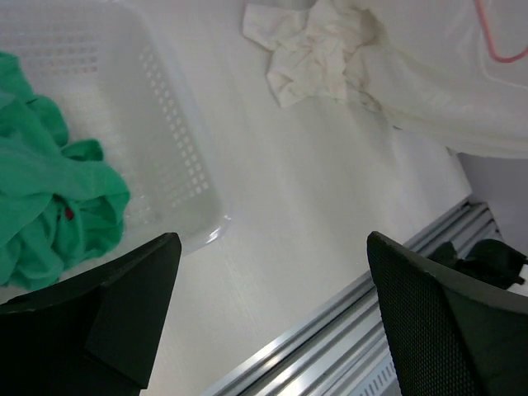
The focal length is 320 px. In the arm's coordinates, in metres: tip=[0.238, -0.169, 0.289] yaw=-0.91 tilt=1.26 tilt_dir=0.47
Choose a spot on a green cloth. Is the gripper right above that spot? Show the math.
Green cloth: at (64, 200)
Going straight down, the gripper lands at: (154, 281)
Gap right in the picture ~ -0.095 m
Gap up in the picture ~ 0.050 m
Picture right, in the arm's axes = (cos(yaw), sin(yaw)) = (cos(-0.91), sin(-0.91)) = (0.614, -0.790)
Picture up, in the arm's axes = (-sin(yaw), cos(yaw)) = (0.790, 0.614)
Move = gap right * picture right + gap up * picture up = -0.095 * (0.614, -0.790) + 0.050 * (0.790, 0.614) = (-0.019, 0.106) m
Goal = tip + move = (0.238, -0.169) + (-0.019, 0.106) = (0.219, -0.063) m
Distance to move = sqrt((-0.019)**2 + 0.106**2) = 0.108 m
Lined up (within 0.02 m)? 0.108 >= 0.02, so no
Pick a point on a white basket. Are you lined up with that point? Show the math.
White basket: at (92, 55)
Going straight down, the gripper lands at: (154, 281)
Gap right in the picture ~ -0.104 m
Gap up in the picture ~ 0.230 m
Picture right, in the arm's axes = (cos(yaw), sin(yaw)) = (cos(-0.91), sin(-0.91)) = (0.614, -0.790)
Picture up, in the arm's axes = (-sin(yaw), cos(yaw)) = (0.790, 0.614)
Move = gap right * picture right + gap up * picture up = -0.104 * (0.614, -0.790) + 0.230 * (0.790, 0.614) = (0.118, 0.223) m
Goal = tip + move = (0.238, -0.169) + (0.118, 0.223) = (0.356, 0.054) m
Distance to move = sqrt(0.118**2 + 0.223**2) = 0.252 m
Lined up (within 0.02 m)? 0.252 >= 0.02, so no
